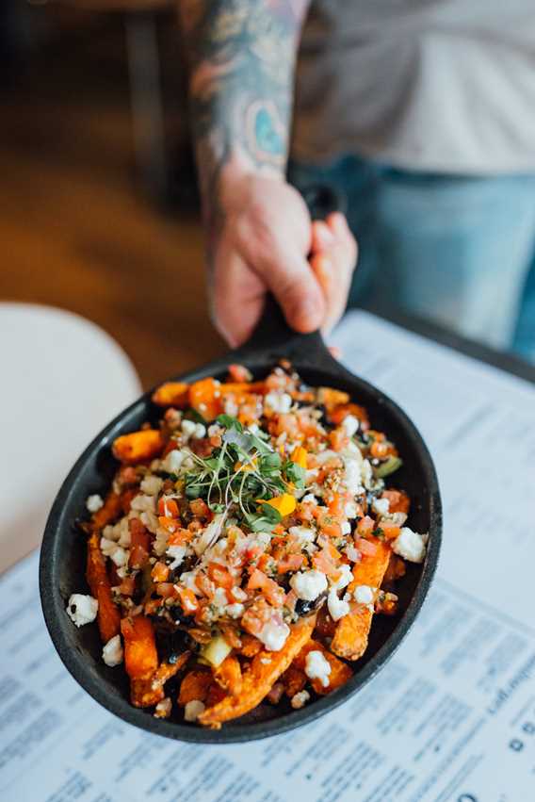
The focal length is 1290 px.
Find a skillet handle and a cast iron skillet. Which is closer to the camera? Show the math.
Skillet handle: at (273, 316), depth ~ 86.4 cm
Cast iron skillet: at (100, 477), depth ~ 76.4 cm
Comparison: 76.4 < 86.4
Answer: cast iron skillet
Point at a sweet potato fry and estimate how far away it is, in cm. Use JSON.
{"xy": [362, 613], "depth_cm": 68.0}
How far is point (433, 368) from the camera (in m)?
1.010
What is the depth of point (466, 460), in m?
0.926
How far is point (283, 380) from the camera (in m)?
0.798
